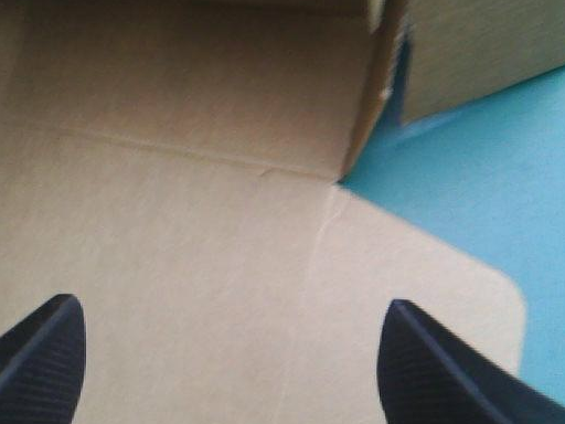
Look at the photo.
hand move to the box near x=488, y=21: 0.100 m to the right, 0.060 m up, 0.120 m forward
